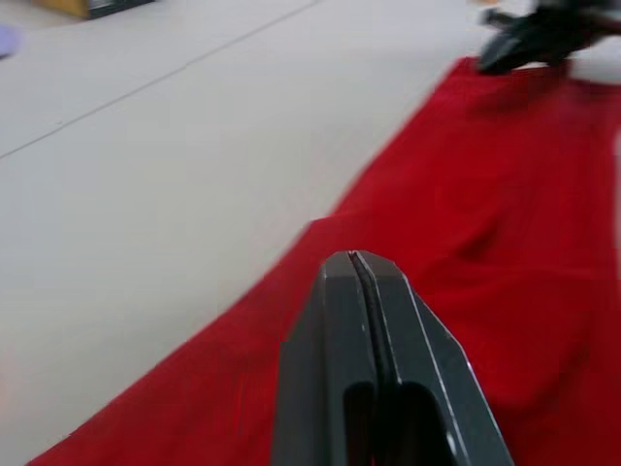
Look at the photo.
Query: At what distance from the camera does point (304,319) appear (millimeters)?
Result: 69 mm.
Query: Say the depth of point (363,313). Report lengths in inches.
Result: 2.6 in.
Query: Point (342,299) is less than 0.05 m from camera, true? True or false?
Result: False.
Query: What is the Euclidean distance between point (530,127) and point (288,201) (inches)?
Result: 6.8 in.
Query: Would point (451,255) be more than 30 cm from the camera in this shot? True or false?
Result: False.
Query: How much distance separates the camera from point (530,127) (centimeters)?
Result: 25.7 cm.
